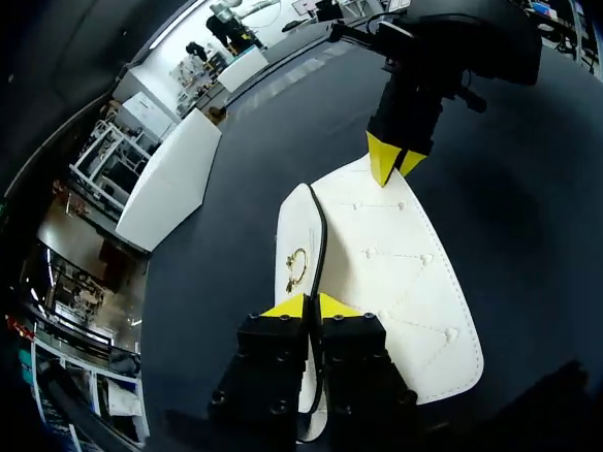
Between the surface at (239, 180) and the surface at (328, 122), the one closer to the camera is the surface at (328, 122).
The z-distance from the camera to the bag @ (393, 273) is 12.5 cm.
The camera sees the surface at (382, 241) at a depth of 14.1 cm.
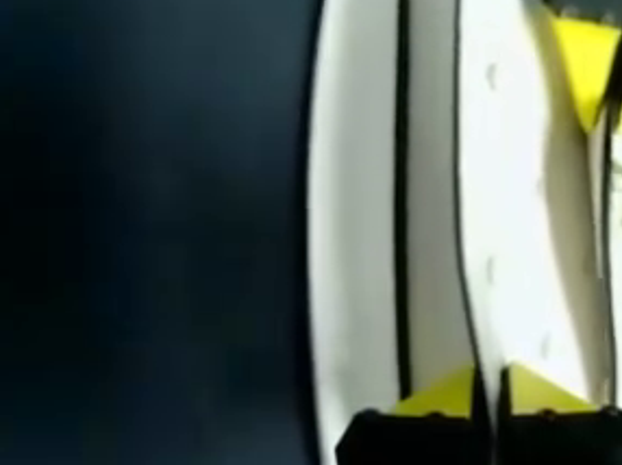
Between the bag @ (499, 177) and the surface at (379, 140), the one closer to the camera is the bag @ (499, 177).
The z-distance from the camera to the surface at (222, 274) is 12.4 cm.
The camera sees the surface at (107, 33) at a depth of 10.7 cm.
